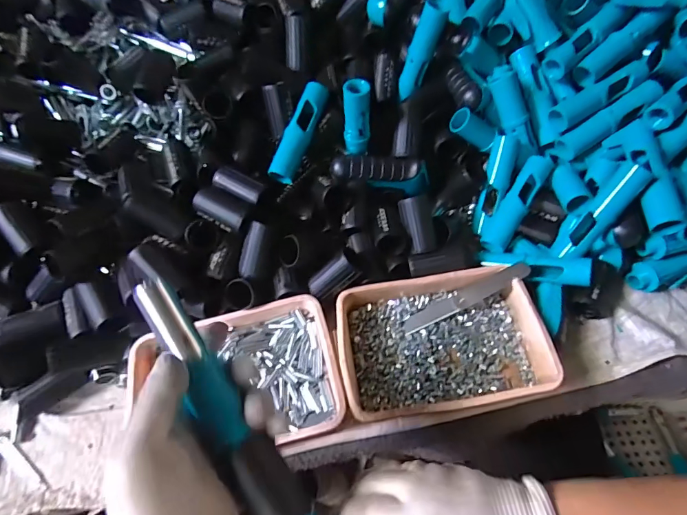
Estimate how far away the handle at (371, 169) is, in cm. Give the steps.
Edges: (331, 165), (420, 171)
True span: about 10.7 cm
Apparent span = sqrt((420 - 331)^2 + (171 - 165)^2) = 89 px
Focal length: about 390 px
Depth = focal length * true span / apparent span = 390 * 10.7 / 89 = 46.9 cm
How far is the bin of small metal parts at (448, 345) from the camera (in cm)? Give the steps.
Edges: (339, 361), (547, 330)
True span: about 21.7 cm
Apparent span = sqrt((547 - 339)^2 + (361 - 330)^2) = 210 px
Depth = focal length * true span / apparent span = 390 * 21.7 / 210 = 40.3 cm
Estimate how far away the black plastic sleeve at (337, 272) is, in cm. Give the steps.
Edges: (315, 297), (352, 262)
True span: about 5.6 cm
Apparent span = sqrt((352 - 315)^2 + (297 - 262)^2) = 51 px
Depth = focal length * true span / apparent span = 390 * 5.6 / 51 = 42.8 cm
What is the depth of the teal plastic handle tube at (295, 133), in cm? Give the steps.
Edges: (320, 83), (278, 181)
True span: about 12.5 cm
Apparent span = sqrt((320 - 278)^2 + (181 - 83)^2) = 107 px
Depth = focal length * true span / apparent span = 390 * 12.5 / 107 = 45.6 cm
